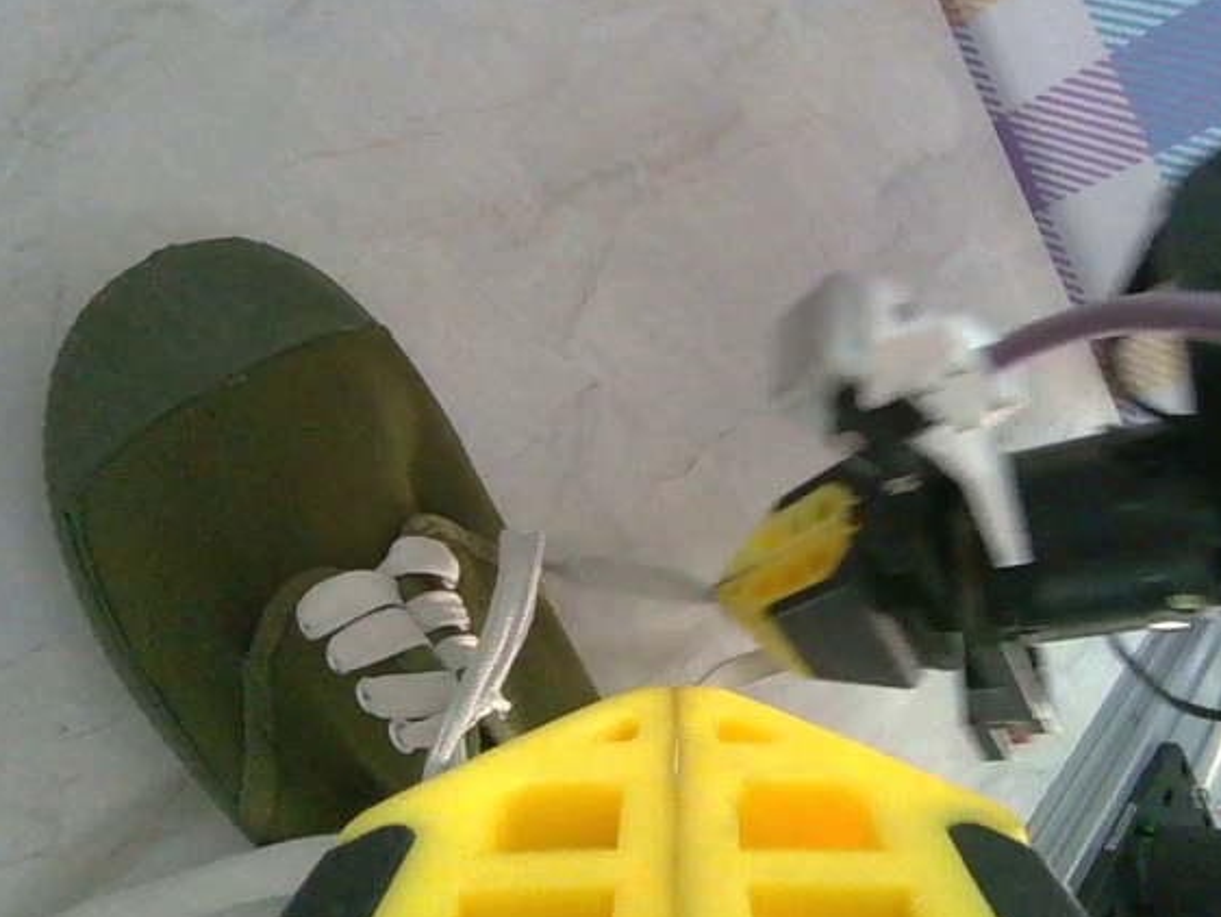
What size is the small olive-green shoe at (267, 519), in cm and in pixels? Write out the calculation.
Actual span ≈ 13.4 cm
Edges: (121, 277), (418, 768)
Apparent span = √((418 − 121)² + (768 − 277)²) = 574 px
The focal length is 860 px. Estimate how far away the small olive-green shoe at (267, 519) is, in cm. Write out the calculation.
Distance = focal length × actual span ÷ apparent span = 860 × 13.4 ÷ 574 = 20.1 cm
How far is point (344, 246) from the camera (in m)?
0.280
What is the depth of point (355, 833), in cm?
6.3
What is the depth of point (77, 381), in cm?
19.1
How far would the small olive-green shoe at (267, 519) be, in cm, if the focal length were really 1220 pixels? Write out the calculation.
Distance = focal length × actual span ÷ apparent span = 1220 × 13.4 ÷ 574 = 28.5 cm
